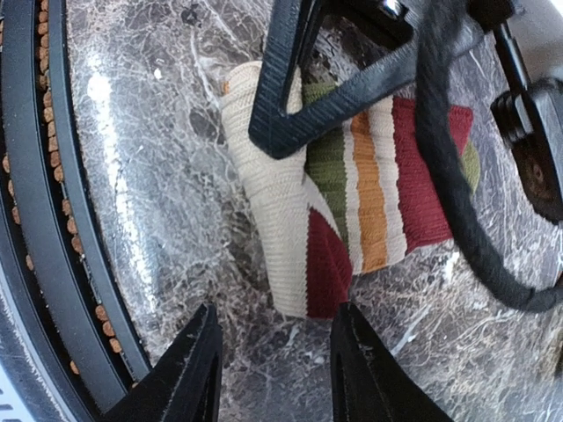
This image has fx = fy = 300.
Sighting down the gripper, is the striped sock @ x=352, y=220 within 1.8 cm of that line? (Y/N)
N
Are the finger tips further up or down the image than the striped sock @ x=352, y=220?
down
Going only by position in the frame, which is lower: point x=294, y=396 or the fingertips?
point x=294, y=396
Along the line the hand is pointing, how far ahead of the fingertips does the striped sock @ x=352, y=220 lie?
2.0 in
